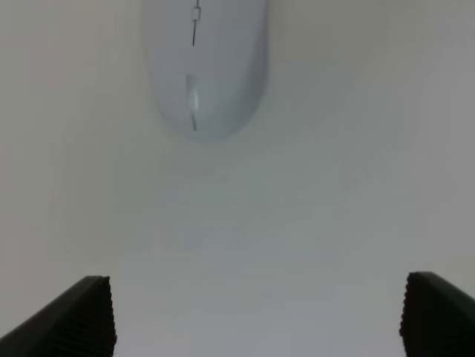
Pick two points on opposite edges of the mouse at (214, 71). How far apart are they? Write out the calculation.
Actual size ≈ 6.1 cm
Opposite edges: (148, 71), (266, 71)
Apparent size = 266 - 148 = 118 px
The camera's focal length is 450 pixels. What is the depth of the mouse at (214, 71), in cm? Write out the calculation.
Distance from the camera = focal length * actual size / apparent size = 450 * 6.1 / 118 = 23.3 cm
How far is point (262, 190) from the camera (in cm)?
23.6
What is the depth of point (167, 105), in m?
0.234
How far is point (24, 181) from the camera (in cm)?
26.4
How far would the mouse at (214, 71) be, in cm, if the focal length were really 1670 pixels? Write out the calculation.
Distance from the camera = focal length * actual size / apparent size = 1670 * 6.1 / 118 = 86.3 cm
